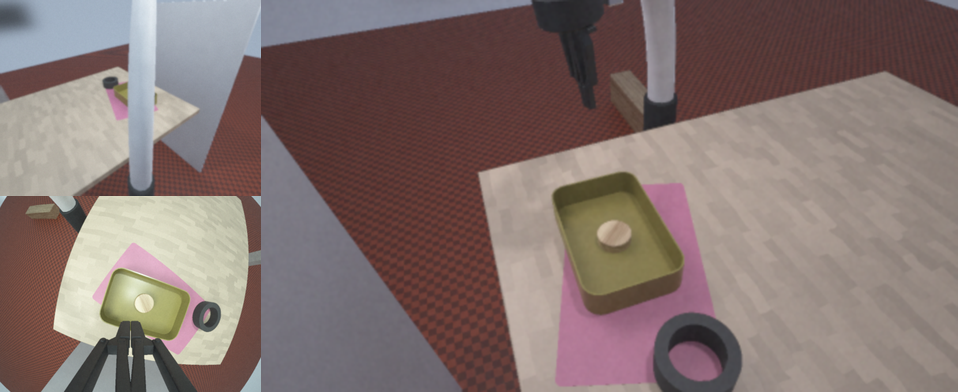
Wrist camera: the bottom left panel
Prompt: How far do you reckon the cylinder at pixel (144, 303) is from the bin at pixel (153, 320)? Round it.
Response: 3 in

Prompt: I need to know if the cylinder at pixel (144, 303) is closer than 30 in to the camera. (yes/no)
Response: Yes

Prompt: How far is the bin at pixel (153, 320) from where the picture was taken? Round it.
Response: 15 in

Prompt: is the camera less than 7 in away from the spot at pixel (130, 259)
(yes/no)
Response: No

